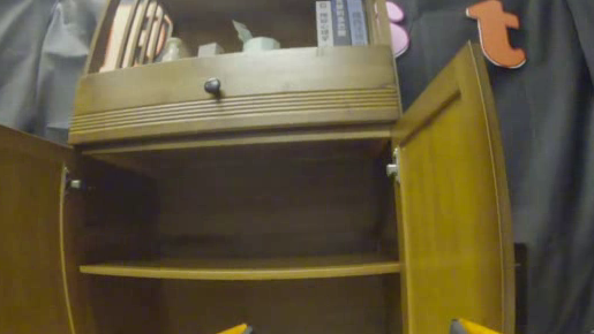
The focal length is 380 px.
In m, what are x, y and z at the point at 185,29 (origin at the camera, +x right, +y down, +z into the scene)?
(-0.299, -0.401, 0.867)

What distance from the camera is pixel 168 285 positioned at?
78.3 cm

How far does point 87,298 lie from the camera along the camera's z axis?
493mm

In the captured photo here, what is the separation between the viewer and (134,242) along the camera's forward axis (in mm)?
675

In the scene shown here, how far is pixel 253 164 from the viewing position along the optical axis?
0.79 m

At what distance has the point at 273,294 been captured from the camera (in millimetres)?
772

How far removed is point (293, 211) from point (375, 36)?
44.3 centimetres

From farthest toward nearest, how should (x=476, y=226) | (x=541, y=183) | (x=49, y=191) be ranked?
(x=541, y=183)
(x=49, y=191)
(x=476, y=226)

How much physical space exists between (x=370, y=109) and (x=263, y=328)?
591 millimetres

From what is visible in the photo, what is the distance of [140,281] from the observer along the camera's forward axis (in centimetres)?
67.5

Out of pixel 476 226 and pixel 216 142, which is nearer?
pixel 476 226

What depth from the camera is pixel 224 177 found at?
31.68 inches

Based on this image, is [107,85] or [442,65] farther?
[442,65]

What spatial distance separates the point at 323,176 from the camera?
0.81 m

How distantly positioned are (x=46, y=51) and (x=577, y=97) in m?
1.56

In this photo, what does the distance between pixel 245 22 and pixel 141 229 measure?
0.61m

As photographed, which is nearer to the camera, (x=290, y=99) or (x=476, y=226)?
(x=476, y=226)

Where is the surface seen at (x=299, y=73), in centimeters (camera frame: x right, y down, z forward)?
(0.1, -15.3, 51.6)

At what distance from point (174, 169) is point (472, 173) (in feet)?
2.19

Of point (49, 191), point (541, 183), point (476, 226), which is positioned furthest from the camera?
point (541, 183)

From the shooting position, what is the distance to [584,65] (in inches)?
33.54

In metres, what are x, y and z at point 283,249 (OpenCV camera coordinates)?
(-0.033, 0.201, 0.778)

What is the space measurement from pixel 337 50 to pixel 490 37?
65.0 centimetres
